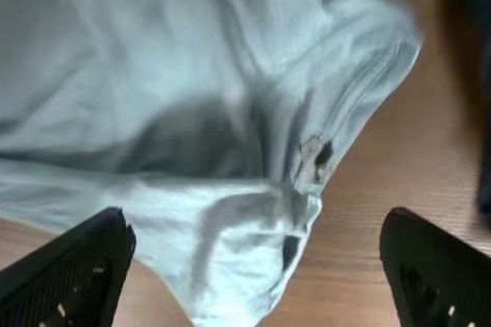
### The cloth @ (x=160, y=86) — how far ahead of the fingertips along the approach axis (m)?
It's 0.168 m.

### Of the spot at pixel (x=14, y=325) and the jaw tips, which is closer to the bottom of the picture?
The spot at pixel (x=14, y=325) is closer to the bottom edge than the jaw tips.

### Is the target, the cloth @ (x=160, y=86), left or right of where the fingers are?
Left, that's it.

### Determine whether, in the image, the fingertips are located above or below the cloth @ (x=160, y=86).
The fingertips appear below the cloth @ (x=160, y=86) in the image.

